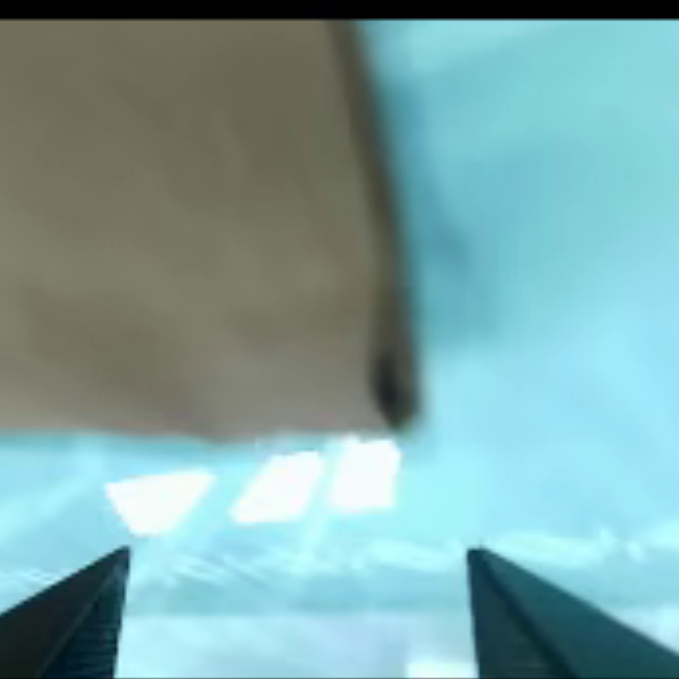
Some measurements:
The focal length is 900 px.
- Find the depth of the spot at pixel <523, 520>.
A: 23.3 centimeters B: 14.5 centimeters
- A: 23.3 centimeters
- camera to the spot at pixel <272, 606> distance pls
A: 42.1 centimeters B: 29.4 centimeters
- B: 29.4 centimeters
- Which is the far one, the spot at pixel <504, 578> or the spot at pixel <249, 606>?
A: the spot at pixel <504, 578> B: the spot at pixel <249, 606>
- B: the spot at pixel <249, 606>
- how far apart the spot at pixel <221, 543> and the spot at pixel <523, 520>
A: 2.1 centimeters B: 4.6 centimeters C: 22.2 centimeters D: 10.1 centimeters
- D: 10.1 centimeters
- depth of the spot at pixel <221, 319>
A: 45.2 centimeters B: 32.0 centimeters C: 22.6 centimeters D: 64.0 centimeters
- C: 22.6 centimeters
